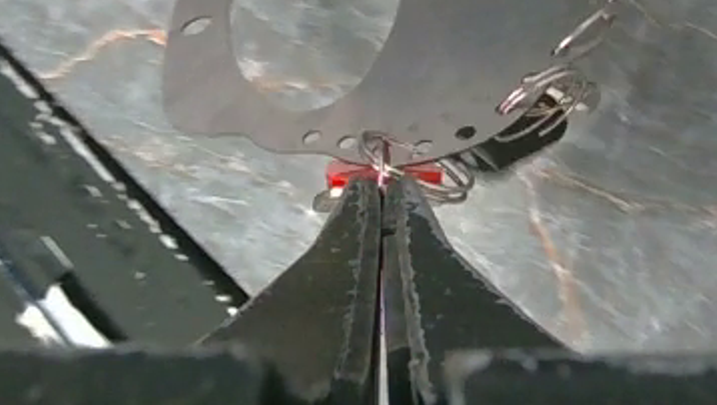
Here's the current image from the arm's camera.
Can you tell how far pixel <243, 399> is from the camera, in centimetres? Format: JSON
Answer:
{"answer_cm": 3.5}
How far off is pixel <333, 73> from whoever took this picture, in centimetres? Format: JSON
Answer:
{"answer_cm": 30.2}
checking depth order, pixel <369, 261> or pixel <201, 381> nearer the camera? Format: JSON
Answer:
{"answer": "pixel <201, 381>"}
